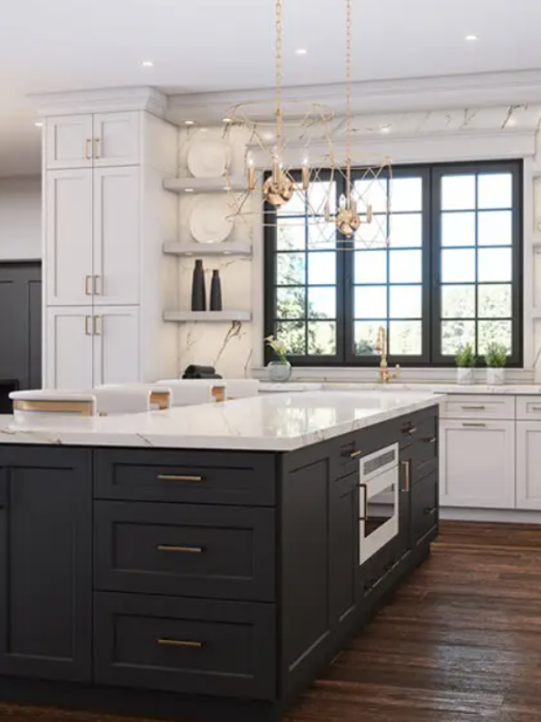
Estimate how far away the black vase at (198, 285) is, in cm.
758.6
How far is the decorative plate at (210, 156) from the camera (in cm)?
759.4
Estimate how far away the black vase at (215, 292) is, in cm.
757.0
